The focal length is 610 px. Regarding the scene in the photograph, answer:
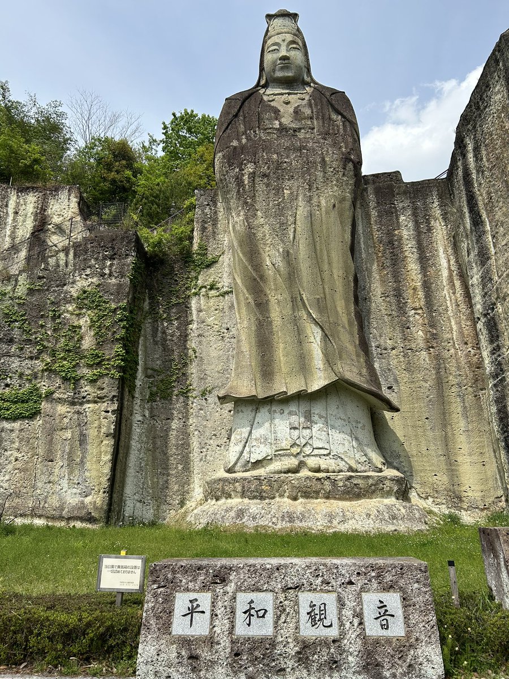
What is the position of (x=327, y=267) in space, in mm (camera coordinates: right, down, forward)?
(1009, -985, 8367)

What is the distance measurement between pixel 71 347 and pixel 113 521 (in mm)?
2578

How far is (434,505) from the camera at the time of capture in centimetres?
816

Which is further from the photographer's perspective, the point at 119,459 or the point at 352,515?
the point at 119,459

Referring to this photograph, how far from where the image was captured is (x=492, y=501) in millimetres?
8008

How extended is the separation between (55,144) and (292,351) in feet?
65.8

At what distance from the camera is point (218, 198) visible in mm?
10211

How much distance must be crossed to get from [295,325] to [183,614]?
513 centimetres

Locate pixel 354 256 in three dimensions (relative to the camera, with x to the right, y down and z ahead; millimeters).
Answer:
(1567, -1293, 9484)

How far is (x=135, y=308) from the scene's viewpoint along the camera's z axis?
372 inches

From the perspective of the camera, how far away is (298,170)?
348 inches

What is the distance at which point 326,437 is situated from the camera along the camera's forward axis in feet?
24.3

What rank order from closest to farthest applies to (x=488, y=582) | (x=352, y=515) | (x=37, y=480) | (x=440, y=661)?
(x=440, y=661), (x=488, y=582), (x=352, y=515), (x=37, y=480)

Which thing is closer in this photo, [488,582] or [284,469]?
[488,582]

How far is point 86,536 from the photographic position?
697 centimetres

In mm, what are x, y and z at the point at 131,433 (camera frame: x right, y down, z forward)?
(-1811, 1386, 8945)

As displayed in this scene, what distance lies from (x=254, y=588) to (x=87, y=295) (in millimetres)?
6757

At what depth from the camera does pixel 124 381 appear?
874 centimetres

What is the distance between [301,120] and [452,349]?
4123mm

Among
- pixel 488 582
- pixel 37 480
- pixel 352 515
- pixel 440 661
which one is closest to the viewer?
pixel 440 661

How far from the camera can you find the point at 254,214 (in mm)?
8695

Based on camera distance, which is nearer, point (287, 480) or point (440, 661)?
point (440, 661)

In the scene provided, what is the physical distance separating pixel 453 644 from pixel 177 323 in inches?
274
